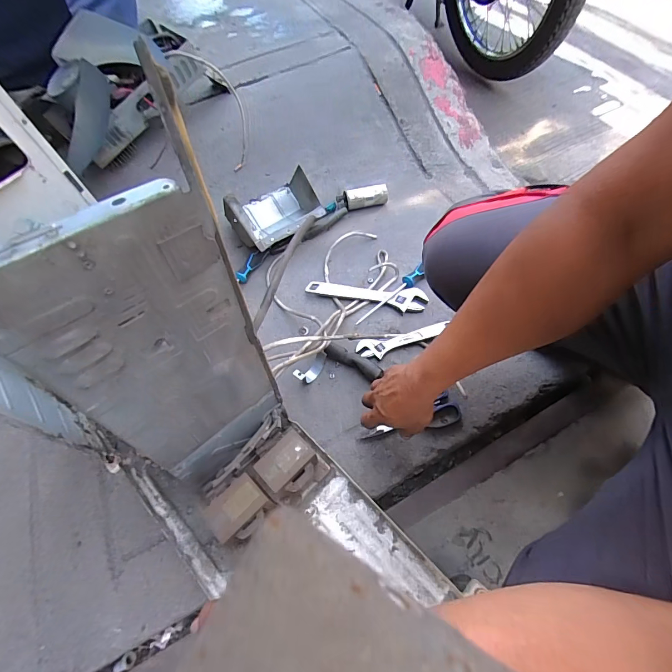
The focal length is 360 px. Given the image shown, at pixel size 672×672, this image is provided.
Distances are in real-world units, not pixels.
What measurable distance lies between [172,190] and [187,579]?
1.737 feet

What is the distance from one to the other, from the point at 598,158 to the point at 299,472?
127.7 cm

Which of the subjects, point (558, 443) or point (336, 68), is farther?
point (336, 68)

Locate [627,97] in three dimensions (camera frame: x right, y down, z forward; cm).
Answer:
(97.2, -79.5, 121.1)

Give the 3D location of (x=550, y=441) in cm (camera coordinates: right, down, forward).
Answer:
(36.5, 18.1, 61.8)

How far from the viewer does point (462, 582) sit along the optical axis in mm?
529

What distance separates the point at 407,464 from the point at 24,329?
51.9cm

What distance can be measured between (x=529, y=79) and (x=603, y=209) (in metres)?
1.370

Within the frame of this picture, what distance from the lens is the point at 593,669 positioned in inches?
8.70

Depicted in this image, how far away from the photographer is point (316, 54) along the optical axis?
1.048 m

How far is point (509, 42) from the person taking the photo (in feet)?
4.120

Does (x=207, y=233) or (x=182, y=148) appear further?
(x=207, y=233)

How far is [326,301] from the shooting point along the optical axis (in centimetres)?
75.0

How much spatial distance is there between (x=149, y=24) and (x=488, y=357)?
43.72 inches

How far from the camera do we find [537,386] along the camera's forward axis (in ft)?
2.132

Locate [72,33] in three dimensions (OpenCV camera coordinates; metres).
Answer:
(-0.592, -0.680, 0.814)

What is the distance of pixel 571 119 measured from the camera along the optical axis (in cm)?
119.6

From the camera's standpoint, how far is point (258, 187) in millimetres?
926

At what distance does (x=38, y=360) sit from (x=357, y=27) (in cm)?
129.9

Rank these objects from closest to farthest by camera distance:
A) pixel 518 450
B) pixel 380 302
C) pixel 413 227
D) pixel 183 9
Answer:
pixel 518 450, pixel 380 302, pixel 413 227, pixel 183 9

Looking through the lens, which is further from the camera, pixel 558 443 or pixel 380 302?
pixel 380 302

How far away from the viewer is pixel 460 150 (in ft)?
3.249

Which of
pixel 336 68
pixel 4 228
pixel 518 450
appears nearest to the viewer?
pixel 4 228
